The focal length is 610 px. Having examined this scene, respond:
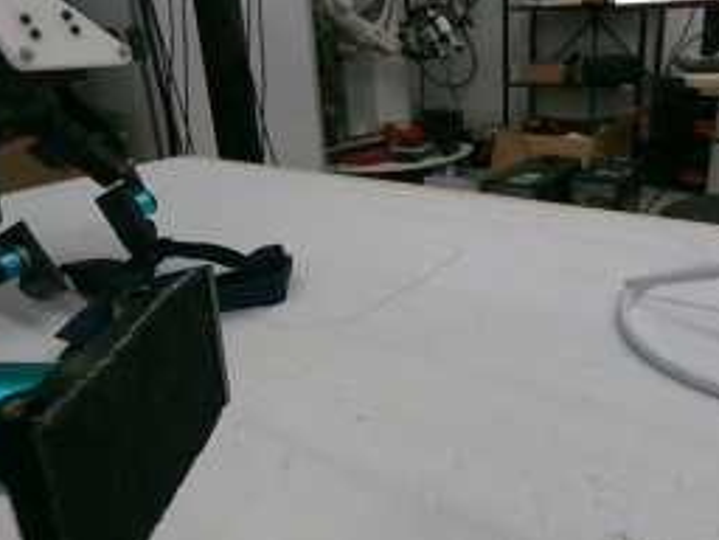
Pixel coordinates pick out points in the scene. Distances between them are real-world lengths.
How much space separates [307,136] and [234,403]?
2.491 m

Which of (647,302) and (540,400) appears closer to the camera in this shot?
(540,400)

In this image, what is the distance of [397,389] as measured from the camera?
243 mm

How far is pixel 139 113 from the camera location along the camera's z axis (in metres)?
2.256

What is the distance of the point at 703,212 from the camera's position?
1069mm

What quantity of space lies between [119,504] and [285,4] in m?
2.586

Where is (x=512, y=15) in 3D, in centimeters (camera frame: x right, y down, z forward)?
(84.3, -140.0, 326.5)

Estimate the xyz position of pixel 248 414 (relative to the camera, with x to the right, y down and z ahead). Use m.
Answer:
(-0.041, 0.055, 0.238)

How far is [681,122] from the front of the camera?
8.257 ft

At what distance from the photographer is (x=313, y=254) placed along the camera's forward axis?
39.7 cm

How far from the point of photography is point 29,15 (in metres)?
0.294

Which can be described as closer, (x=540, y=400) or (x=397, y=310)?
(x=540, y=400)

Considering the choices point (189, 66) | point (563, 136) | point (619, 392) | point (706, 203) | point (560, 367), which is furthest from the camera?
point (563, 136)

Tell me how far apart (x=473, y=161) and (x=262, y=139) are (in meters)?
2.000

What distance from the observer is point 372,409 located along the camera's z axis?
0.760 feet

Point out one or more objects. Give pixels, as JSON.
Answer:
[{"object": "bow tie", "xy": [240, 274]}]

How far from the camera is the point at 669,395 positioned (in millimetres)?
219

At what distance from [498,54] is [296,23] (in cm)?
137.8
